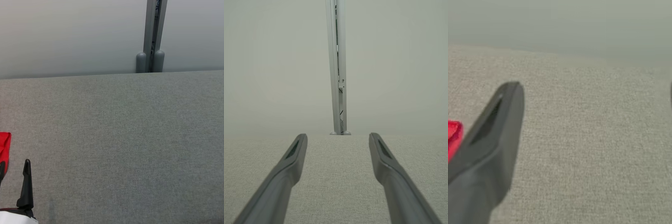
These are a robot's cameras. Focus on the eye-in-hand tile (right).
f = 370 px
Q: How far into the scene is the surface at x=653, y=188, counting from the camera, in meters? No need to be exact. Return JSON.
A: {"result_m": 0.28}
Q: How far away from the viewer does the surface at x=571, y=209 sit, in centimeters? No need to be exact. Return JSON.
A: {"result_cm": 26}
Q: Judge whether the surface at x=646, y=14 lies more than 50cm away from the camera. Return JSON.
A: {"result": true}
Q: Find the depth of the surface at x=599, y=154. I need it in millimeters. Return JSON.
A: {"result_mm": 304}
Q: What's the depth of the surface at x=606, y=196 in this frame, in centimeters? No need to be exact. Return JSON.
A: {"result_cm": 27}
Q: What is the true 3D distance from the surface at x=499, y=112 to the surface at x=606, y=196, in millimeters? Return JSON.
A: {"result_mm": 192}
